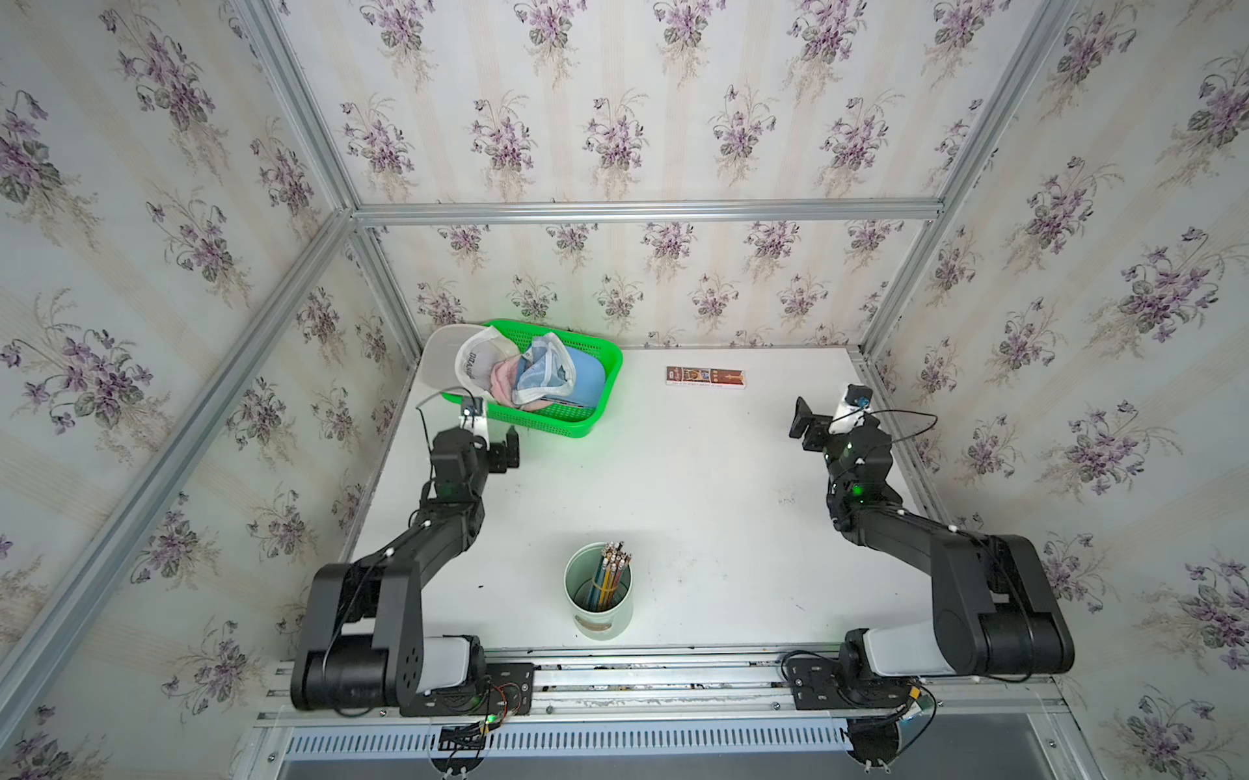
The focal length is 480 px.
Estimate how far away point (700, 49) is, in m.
0.789
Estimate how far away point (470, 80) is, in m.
0.809
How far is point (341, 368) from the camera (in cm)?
95.3
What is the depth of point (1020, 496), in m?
0.840
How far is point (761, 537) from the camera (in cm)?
91.5
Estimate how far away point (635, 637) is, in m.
0.798
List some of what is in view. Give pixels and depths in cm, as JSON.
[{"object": "white baseball cap", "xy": [457, 359], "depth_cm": 105.8}, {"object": "green pencil cup", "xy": [602, 625], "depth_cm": 73.1}, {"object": "coloured pencils bundle", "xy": [615, 561], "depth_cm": 69.8}]
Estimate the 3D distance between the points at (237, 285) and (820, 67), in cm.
99.6
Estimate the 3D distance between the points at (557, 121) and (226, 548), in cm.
86.1
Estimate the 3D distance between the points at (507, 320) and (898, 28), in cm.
94.1
